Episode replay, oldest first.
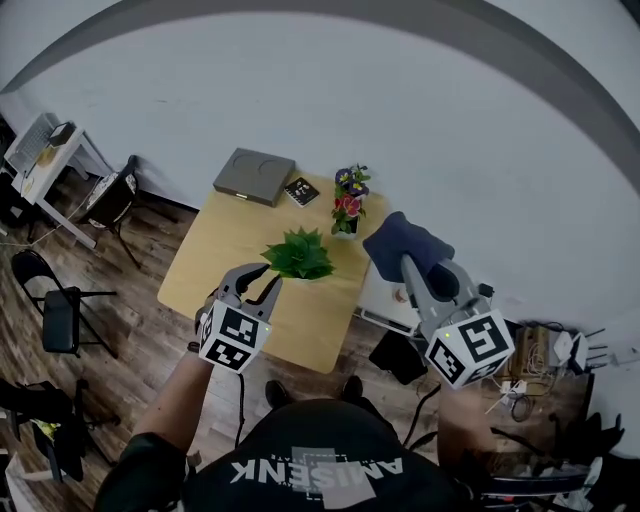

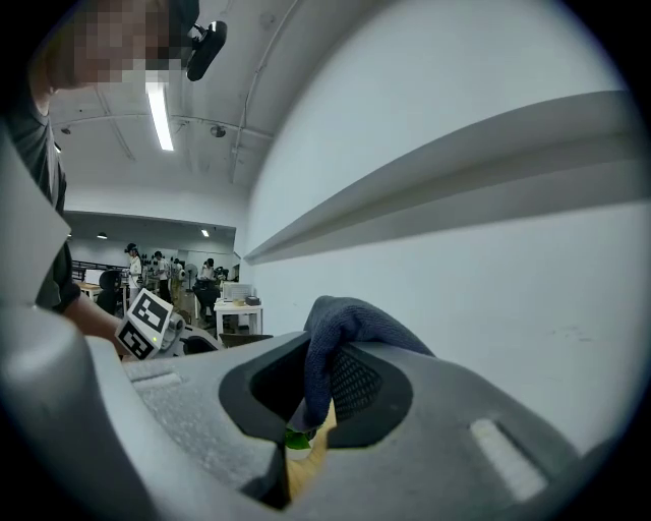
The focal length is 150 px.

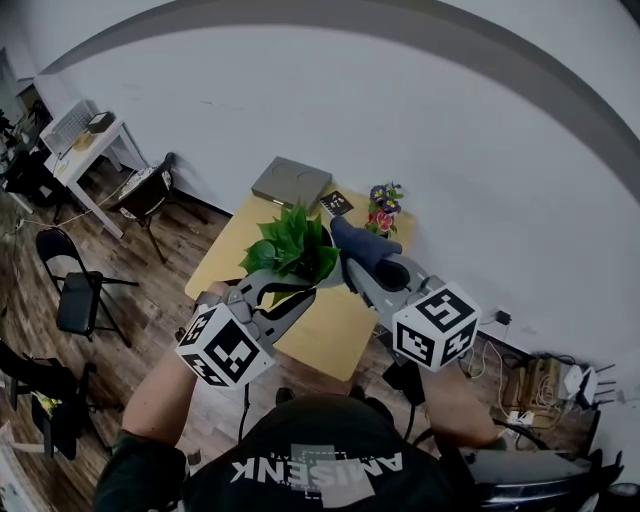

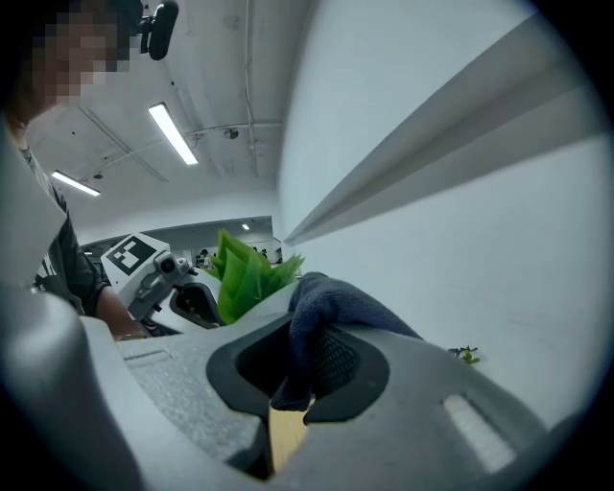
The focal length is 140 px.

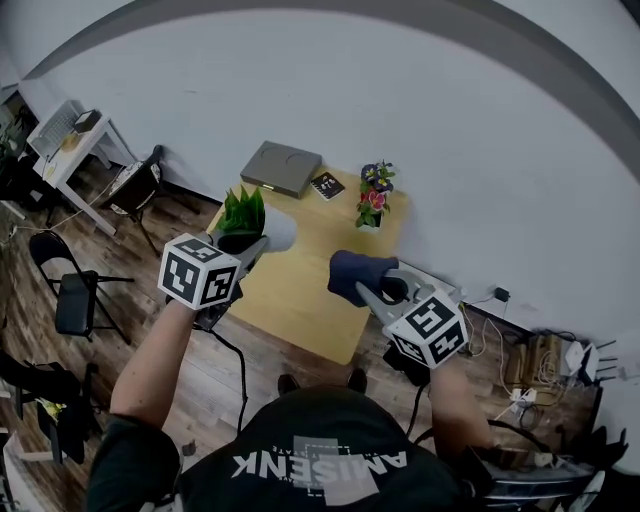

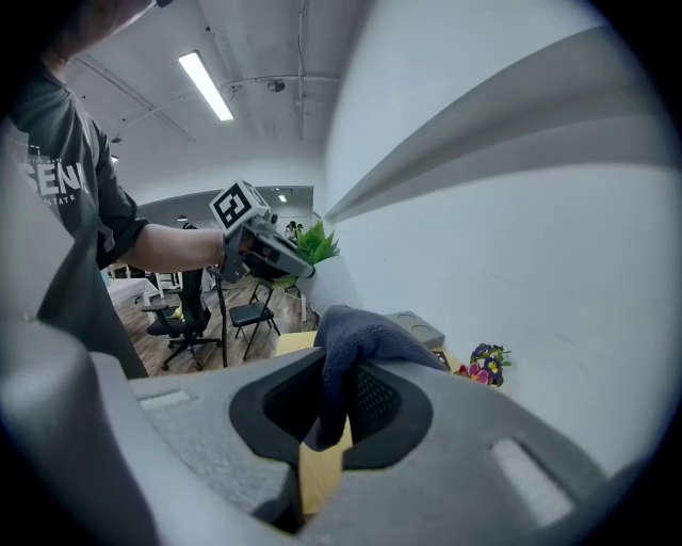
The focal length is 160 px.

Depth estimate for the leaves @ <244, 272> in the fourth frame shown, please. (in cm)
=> 12.2 centimeters.
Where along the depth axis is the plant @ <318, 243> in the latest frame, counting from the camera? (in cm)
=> 29.9 centimeters.
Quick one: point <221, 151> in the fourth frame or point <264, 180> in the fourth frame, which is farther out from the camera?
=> Point <264, 180> in the fourth frame.
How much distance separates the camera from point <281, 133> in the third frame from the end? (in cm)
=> 181.7 centimeters.
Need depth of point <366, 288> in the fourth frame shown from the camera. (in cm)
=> 73.6 centimeters.
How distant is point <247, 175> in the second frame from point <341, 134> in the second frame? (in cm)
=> 283.0 centimeters.
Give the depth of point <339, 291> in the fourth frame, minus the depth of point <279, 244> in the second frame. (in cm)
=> -137.2 centimeters.
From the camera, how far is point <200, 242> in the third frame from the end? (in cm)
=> 428.9 centimeters.
